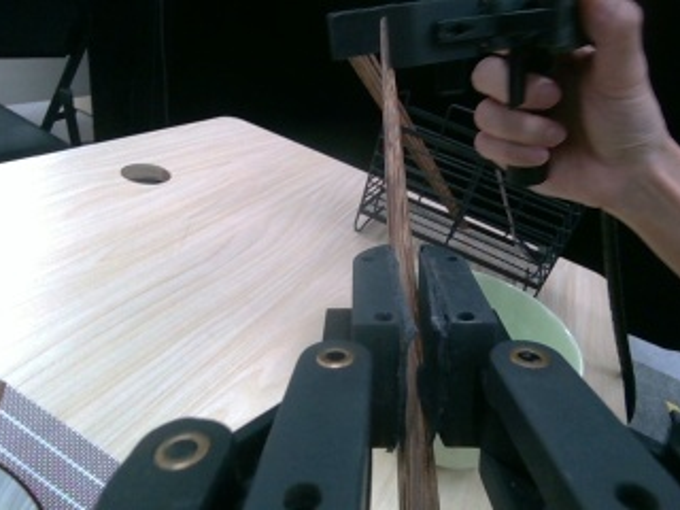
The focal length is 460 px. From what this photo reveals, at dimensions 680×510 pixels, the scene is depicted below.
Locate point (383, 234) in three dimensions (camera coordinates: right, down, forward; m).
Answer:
(0.050, -0.023, 0.525)

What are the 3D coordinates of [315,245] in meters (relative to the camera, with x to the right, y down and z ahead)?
(-0.024, -0.010, 0.467)

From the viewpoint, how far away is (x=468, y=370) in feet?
0.248

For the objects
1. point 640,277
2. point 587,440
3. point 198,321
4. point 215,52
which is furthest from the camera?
point 215,52

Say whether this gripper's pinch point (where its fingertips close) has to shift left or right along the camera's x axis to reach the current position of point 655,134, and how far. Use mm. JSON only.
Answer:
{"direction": "right", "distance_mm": 160}

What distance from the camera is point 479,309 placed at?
0.079 meters

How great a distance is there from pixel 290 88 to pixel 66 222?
1.049m

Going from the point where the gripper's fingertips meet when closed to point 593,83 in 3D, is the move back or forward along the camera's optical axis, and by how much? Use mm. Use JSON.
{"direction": "forward", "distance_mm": 131}

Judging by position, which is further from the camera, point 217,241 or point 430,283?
point 217,241

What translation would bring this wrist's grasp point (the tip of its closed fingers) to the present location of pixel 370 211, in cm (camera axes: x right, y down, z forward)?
(2.1, -5.7, 41.6)

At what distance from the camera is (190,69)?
149.6 cm

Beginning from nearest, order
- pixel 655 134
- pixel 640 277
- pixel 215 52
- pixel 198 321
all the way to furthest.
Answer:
1. pixel 655 134
2. pixel 198 321
3. pixel 640 277
4. pixel 215 52

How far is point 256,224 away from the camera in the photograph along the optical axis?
475 mm

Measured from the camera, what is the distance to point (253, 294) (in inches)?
15.00

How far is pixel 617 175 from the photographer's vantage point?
0.263 m

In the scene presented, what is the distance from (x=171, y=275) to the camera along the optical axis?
1.234 feet

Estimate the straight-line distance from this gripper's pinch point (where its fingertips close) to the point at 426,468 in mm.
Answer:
47

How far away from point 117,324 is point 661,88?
1.189 metres

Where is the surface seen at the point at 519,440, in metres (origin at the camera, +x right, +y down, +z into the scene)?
(0.024, 0.024, 0.059)

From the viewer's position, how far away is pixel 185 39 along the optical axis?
1.451 m

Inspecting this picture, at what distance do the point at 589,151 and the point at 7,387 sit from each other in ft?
1.182

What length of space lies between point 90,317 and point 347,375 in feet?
1.000

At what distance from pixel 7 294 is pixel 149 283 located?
89 mm

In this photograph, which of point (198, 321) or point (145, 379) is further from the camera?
point (198, 321)

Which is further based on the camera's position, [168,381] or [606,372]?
[606,372]

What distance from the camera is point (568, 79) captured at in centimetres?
25.8

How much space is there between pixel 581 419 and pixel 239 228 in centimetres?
42.6
